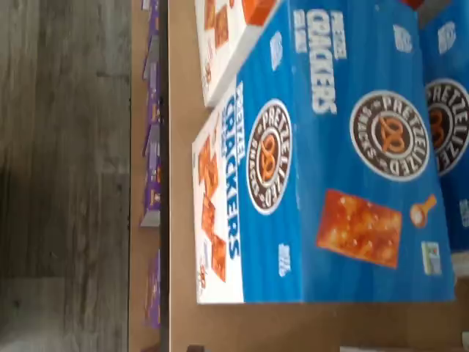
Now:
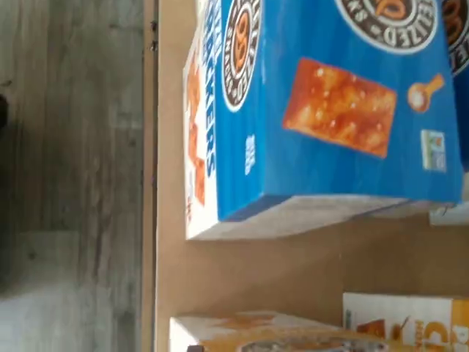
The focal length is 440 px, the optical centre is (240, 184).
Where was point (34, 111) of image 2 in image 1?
[21, 157]
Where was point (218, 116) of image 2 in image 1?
[243, 210]
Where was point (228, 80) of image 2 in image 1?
[254, 183]
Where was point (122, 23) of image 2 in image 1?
[110, 70]
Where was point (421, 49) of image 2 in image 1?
[418, 175]
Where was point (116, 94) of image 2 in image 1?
[103, 140]
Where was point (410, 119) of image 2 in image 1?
[413, 234]
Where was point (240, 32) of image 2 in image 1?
[267, 149]
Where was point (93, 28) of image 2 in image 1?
[81, 77]
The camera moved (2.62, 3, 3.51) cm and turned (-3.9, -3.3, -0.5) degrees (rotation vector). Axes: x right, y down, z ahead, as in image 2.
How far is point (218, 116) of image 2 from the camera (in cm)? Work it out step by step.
Same point in image 1: (243, 210)
Lens distortion: small
With the camera's turn undone = (243, 210) rotated by (3.9, 3.3, 0.5) degrees = (268, 180)
Parallax in y = 180 - 116 = 64 px
Pixels from centre = 180 - 184 = -4 px
Depth = (focal length · move down - pixels from centre · move ahead) / parallax = (440 · 3 - (-4) · 3.51) / 64 = (1320 - (-14.04)) / 64 = 1334.04 / 64 = 20.8 cm
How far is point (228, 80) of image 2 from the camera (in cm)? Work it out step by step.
Same point in image 1: (254, 183)
Lens distortion: small
With the camera's turn undone = (254, 183) rotated by (3.9, 3.3, 0.5) degrees = (280, 153)
Parallax in y = 153 - 80 = 73 px
Pixels from centre = 153 - 184 = -31 px
Depth = (focal length · move down - pixels from centre · move ahead) / parallax = (440 · 3 - (-31) · 3.51) / 73 = (1320 - (-108.81)) / 73 = 1428.81 / 73 = 19.6 cm
